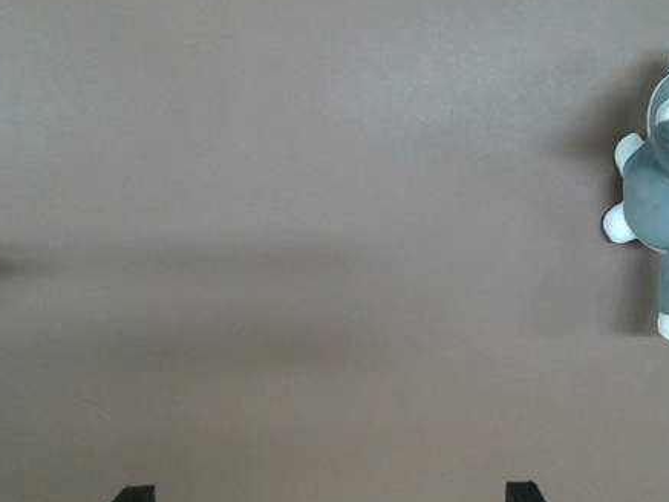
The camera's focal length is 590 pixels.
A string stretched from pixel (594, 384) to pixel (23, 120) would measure 67.7 centimetres.
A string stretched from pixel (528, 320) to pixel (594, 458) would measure 18.6 centimetres.
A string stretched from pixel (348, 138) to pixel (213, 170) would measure 14.5 centimetres.
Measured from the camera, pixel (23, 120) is 63.6 centimetres away.
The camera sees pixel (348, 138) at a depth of 62.0 centimetres.
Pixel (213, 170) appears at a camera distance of 63.3 centimetres.
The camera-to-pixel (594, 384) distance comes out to 64.3 centimetres.
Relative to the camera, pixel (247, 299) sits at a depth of 65.2 centimetres.
